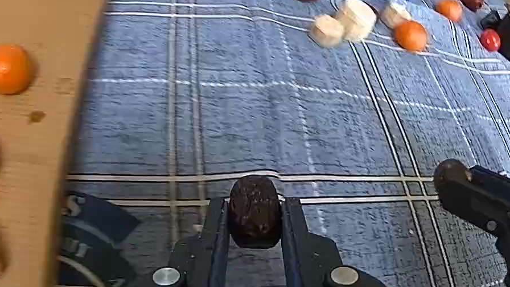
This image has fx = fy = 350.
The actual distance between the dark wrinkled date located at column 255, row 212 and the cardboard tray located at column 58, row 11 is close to 230 millimeters.
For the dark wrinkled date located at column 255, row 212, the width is 17 millimeters.
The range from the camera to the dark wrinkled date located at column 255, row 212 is 111 millimeters.
